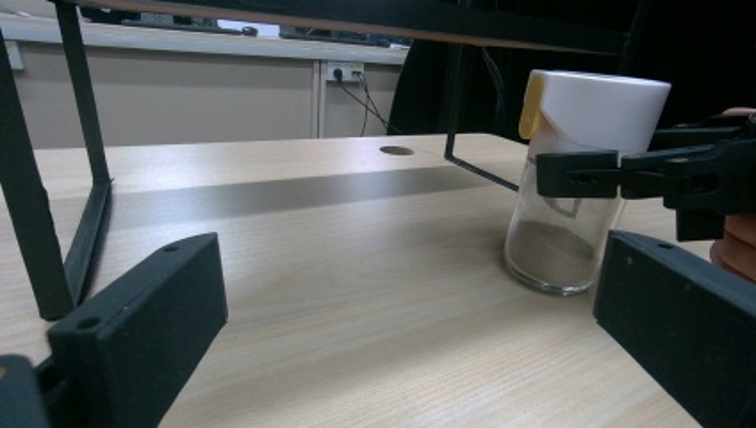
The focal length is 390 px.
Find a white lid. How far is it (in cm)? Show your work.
Pixel: (589, 111)
Endpoints: (592, 148), (596, 75)
Apparent size = sqrt((596 - 592)**2 + (148 - 75)**2) = 73 px
Physical size ~ 4.1 cm
Depth = focal length * physical size / apparent size = 390 * 4.1 / 73 = 21.9 cm
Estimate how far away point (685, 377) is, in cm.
7.3
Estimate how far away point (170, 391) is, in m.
0.071
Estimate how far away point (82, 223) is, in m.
0.316
